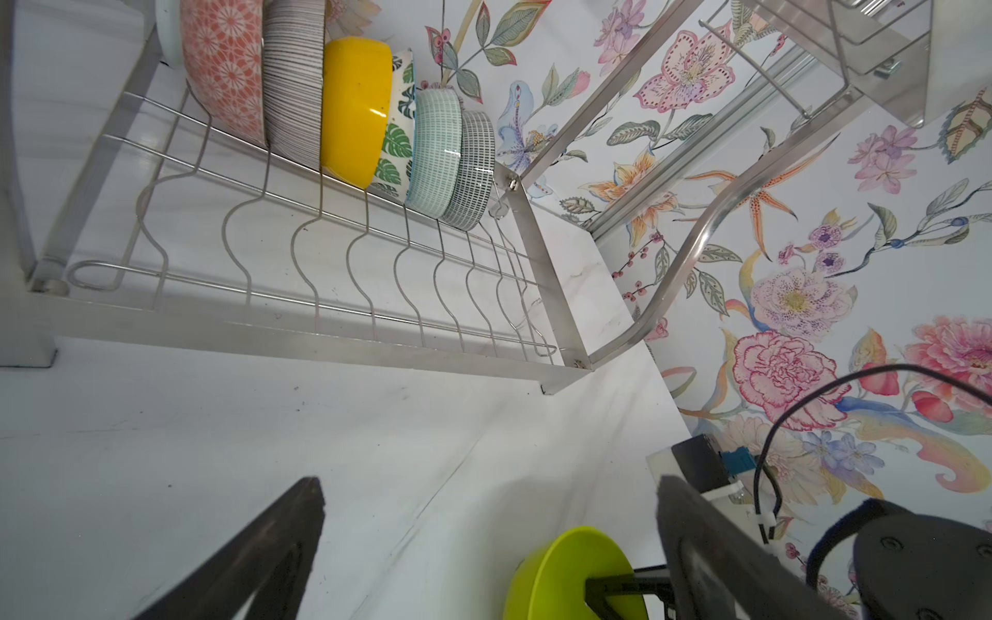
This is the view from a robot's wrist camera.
1. Report the horizontal and vertical correction that brings the gripper in line with the lime bowl @ (x=564, y=575). A rough figure will do.
Roughly 5 centimeters to the right and 20 centimeters down.
2. How far is the lime bowl @ (x=564, y=575) in front of your fingers, counting only the gripper's forward direction? A rough figure will do.
8 centimeters ahead.
